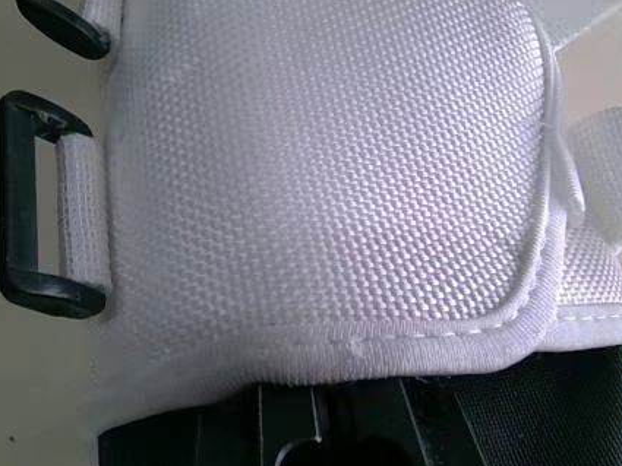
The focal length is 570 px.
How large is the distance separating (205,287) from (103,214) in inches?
0.84

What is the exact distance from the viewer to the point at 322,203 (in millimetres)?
74

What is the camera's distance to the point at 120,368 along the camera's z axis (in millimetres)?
78

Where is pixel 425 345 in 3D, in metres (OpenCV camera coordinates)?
(0.014, 0.014, 0.070)

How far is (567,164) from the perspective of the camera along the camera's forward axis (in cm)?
9.9

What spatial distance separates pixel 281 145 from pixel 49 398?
59mm

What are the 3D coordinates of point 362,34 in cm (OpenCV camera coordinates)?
(0.8, -3.0, 8.9)

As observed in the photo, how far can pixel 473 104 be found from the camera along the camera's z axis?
90 mm

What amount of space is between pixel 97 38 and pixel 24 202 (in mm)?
35

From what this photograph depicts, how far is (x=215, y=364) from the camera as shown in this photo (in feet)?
0.23

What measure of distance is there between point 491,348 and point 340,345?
2.3 centimetres

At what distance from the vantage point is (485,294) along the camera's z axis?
7.7cm

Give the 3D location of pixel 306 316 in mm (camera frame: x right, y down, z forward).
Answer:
(-1, 10, 66)

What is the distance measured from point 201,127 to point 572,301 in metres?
0.07

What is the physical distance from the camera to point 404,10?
0.304ft

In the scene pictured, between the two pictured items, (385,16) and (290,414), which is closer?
(290,414)

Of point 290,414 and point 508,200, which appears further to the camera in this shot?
point 508,200

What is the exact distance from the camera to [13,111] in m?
0.08

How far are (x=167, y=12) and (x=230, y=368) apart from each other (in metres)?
0.06

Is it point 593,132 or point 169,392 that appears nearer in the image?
point 169,392

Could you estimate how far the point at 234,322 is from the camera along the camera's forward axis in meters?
0.07
